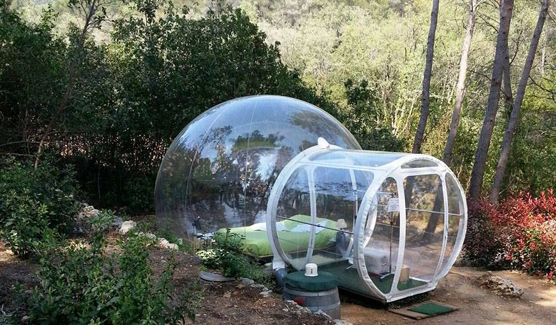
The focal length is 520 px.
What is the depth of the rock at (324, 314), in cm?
482.8
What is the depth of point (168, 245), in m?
6.760
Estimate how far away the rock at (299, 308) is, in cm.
487.9
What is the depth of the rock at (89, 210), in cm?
835.9
